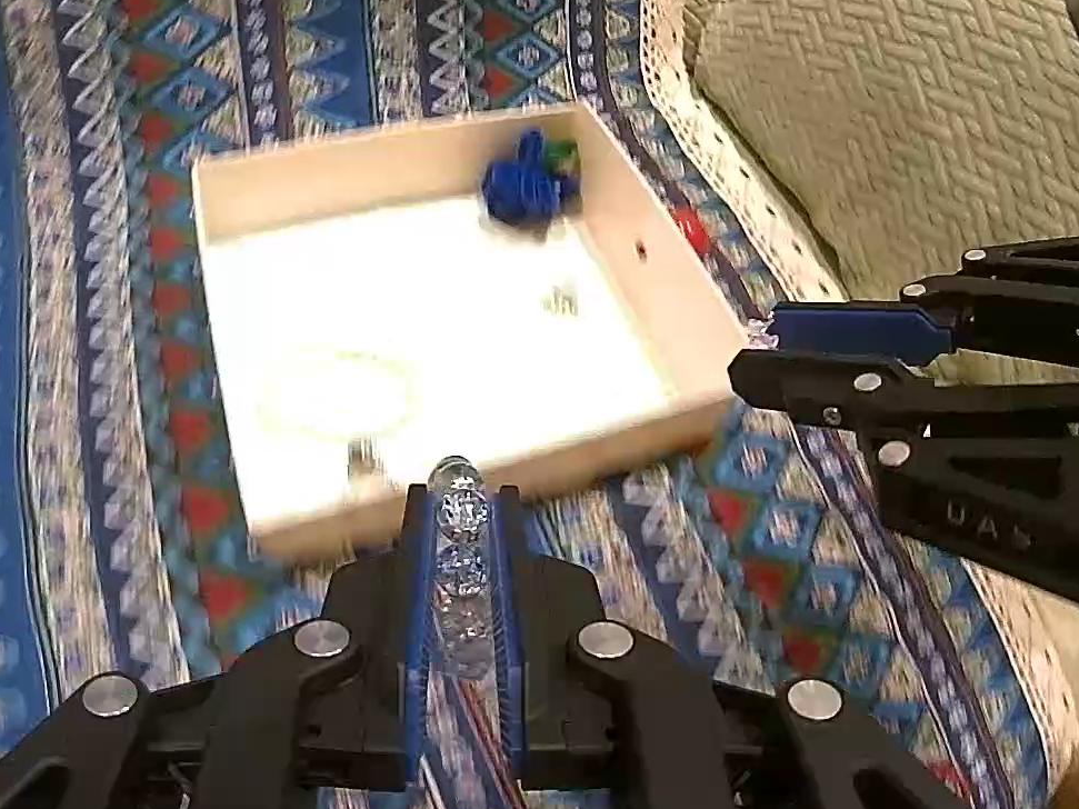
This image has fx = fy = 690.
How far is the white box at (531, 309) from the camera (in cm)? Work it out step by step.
Real size ≈ 21.9 cm
Edge pixels: (217, 366), (709, 277)
Size in pixels = √((709 - 217)² + (366 - 277)²) = 500 px
Distance from the camera = focal length · real size / size in pixels = 690 · 21.9 / 500 = 30.2 cm
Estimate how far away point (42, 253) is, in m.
0.313
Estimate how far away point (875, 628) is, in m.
0.243
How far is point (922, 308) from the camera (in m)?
0.157
